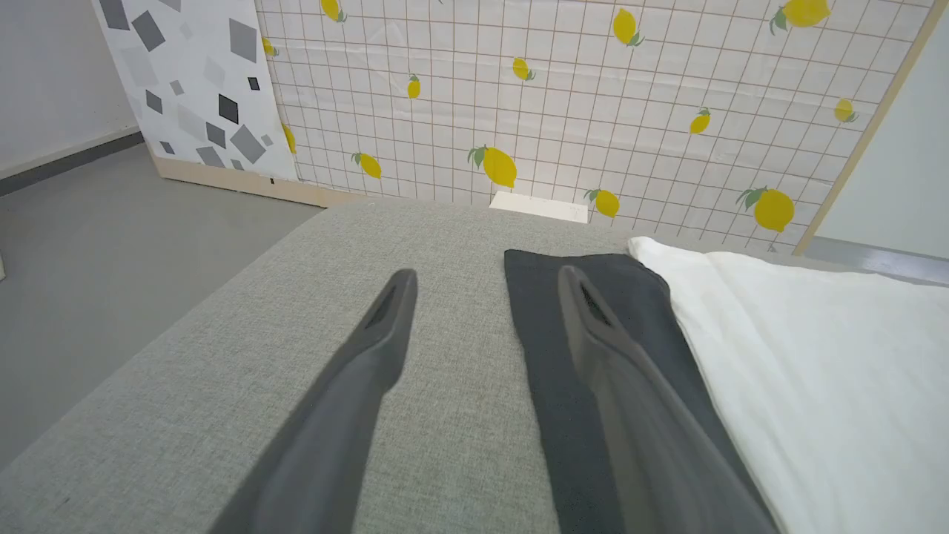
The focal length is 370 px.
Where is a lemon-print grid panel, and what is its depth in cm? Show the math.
Location: (564, 96)
Endpoints: (289, 127), (865, 127)
Size in pixels = 865 - 289 = 576 px
True size ≈ 124.1 cm
Depth = focal length * true size / size in pixels = 370 * 124.1 / 576 = 79.7 cm
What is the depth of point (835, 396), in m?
0.188
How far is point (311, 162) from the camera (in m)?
1.000
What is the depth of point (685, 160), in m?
0.745
